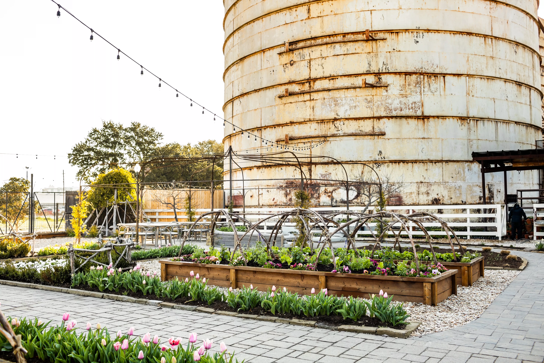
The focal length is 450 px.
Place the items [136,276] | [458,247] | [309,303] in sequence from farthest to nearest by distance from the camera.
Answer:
[458,247]
[136,276]
[309,303]

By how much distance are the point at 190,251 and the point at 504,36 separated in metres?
20.1

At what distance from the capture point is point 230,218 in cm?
932

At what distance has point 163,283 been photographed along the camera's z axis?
24.8 feet

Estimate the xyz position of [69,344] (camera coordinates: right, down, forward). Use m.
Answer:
(-1.85, 1.49, 4.08)

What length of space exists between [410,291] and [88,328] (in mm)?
4478

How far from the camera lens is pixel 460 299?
7137 millimetres

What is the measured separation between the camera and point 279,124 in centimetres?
2406

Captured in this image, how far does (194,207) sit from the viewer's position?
97.6 feet

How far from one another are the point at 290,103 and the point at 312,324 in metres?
19.0

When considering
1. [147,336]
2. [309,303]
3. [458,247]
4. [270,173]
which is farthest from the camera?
[270,173]

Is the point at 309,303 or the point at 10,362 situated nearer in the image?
the point at 10,362

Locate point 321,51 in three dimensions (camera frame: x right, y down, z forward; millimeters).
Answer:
(2504, -6571, 22624)

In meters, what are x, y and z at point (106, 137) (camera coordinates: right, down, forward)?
(-17.00, -4.55, 45.90)

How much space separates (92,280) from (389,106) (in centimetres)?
1746

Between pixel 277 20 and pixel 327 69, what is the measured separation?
4.32 m

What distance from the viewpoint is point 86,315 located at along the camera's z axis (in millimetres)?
6152

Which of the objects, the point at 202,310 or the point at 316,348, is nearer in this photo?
the point at 316,348

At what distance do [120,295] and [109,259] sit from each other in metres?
1.72

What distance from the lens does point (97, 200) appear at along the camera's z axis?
2298 cm

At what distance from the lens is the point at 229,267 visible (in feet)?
26.4

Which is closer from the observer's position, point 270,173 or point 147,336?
point 147,336

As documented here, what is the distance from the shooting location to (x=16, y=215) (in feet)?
80.1
